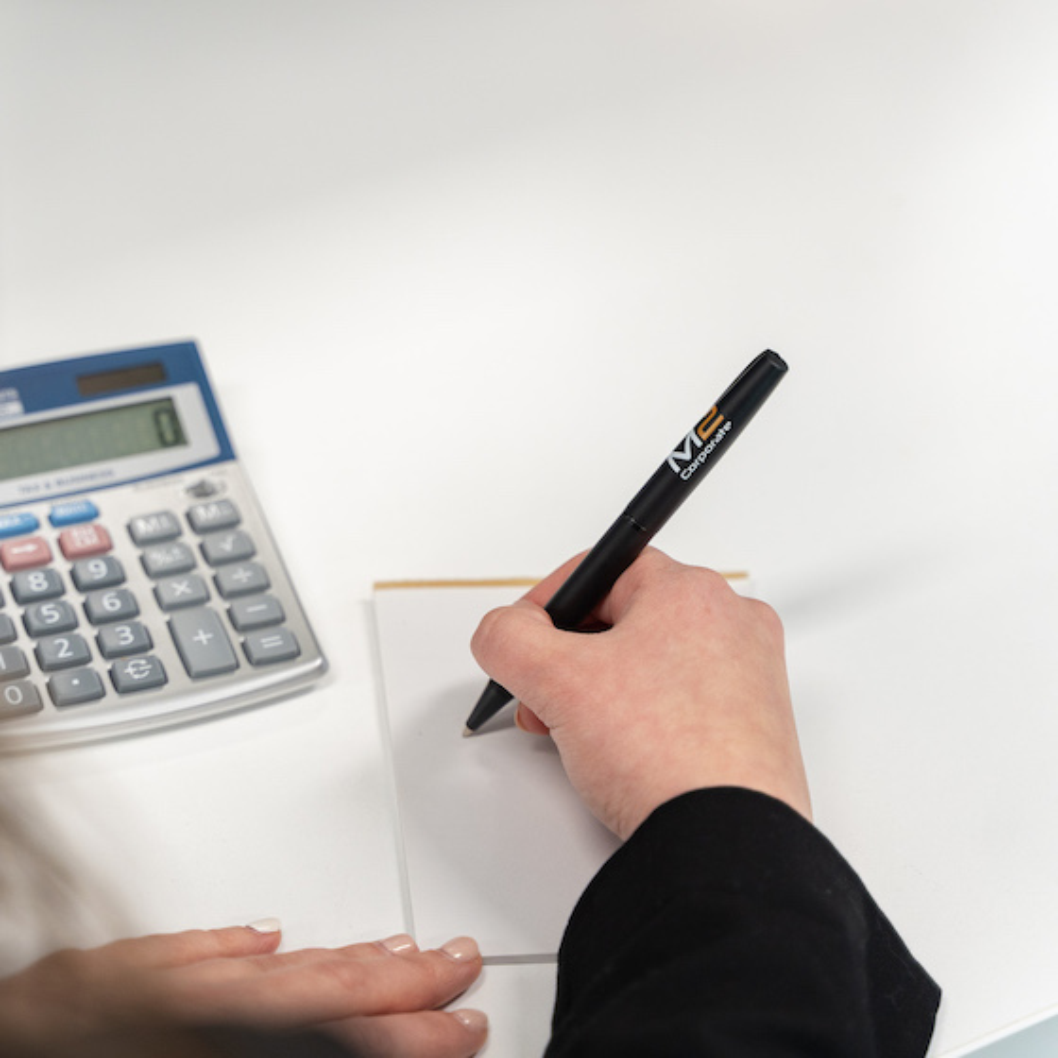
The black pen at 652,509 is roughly 0.4 in across.
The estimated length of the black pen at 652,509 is 5.3 in.
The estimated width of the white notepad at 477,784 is 4.2 in.
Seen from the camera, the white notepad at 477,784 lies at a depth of 22.8 in.
